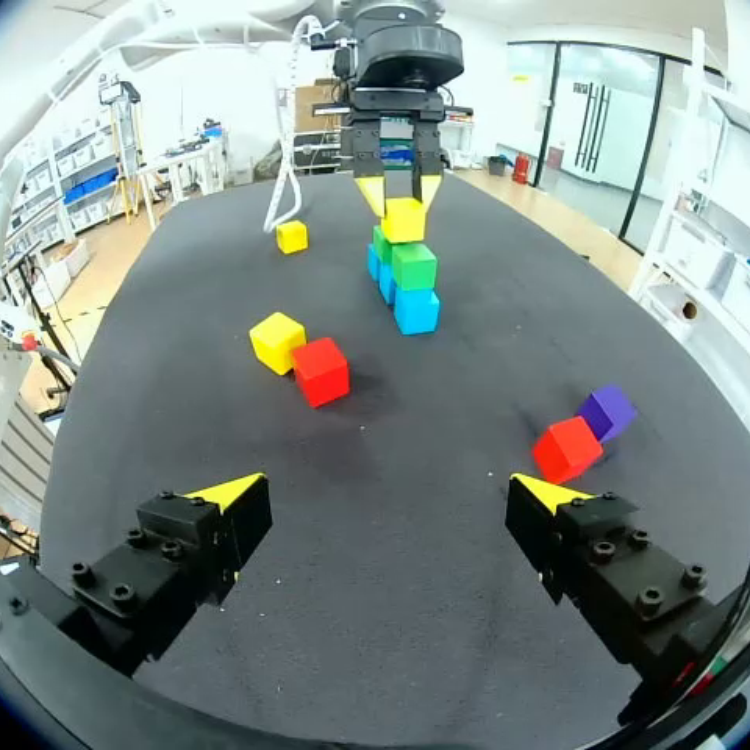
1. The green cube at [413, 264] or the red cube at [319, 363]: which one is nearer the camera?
Looks like the red cube.
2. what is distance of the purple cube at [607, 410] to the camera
Somewhere near 19.4 cm.
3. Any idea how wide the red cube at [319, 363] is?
3.4 cm wide.
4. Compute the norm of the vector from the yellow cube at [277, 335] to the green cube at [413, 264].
About 11.6 cm apart.
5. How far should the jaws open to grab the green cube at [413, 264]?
Roughly 3.5 cm.
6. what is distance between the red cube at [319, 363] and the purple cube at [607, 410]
Roughly 19.6 cm.
